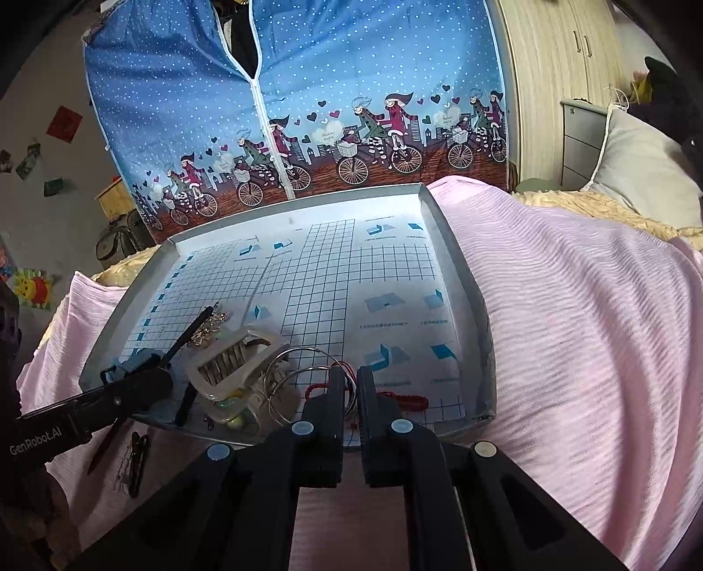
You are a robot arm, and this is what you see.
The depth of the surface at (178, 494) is 4.7 centimeters.
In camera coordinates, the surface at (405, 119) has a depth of 63.6 centimeters.
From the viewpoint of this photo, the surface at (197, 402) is 15.6 centimeters away.
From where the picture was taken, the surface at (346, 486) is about 11.3 centimeters away.
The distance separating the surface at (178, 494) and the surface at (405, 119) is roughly 86.3 centimeters.
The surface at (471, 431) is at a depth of 10.8 centimeters.
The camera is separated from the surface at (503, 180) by 78.8 centimeters.
